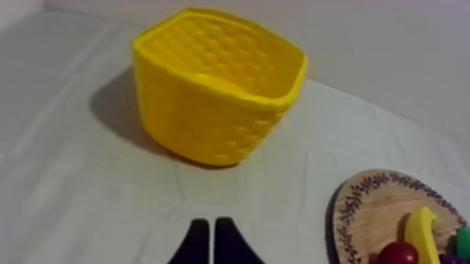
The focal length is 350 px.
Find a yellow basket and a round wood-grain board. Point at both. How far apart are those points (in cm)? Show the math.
Yellow basket: pixel (221, 69), depth ≈ 54.9 cm
Round wood-grain board: pixel (380, 195), depth ≈ 45.0 cm
Difference in the image plane ≈ 29.8 cm
Depth difference = 54.9 - 45.0 = 9.9 cm
Total distance = √(difference in the image plane² + depth difference²) = √(29.8² + 9.9²) = 31.4 cm
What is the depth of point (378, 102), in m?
0.679
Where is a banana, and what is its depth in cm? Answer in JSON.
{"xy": [418, 227], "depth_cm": 39.0}
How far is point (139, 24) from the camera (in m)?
0.654
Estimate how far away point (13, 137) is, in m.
0.373
